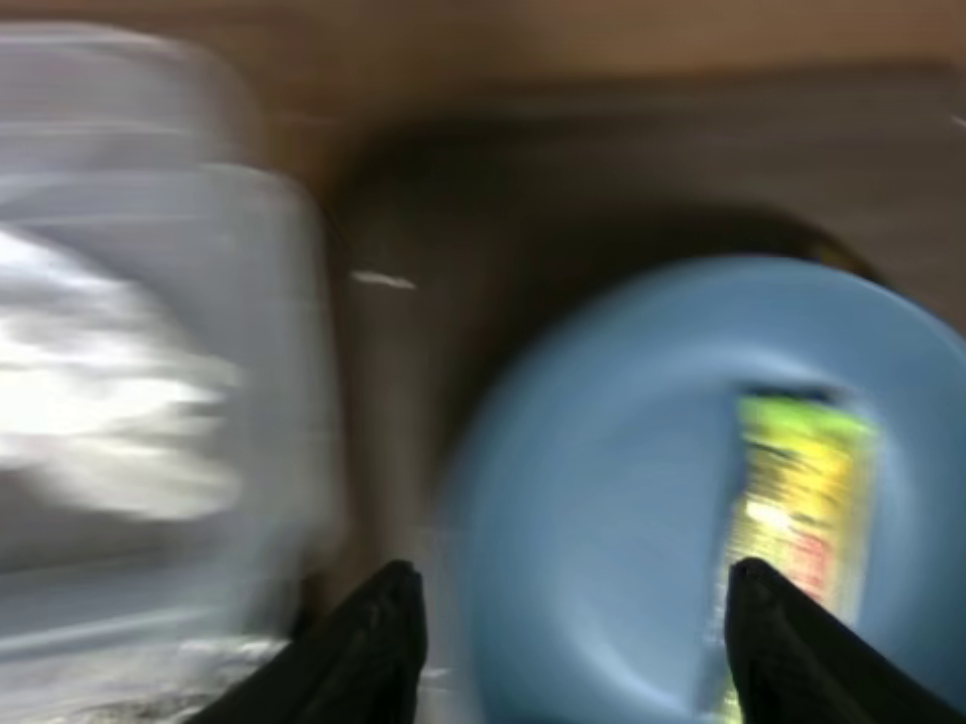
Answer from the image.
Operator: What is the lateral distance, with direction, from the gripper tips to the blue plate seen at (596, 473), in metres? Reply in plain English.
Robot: It's 0.010 m right.
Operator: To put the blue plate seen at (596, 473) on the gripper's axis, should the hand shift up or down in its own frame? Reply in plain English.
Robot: Move down.
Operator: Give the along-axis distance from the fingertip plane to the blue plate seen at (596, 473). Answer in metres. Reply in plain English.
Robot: Around 0.122 m to go.
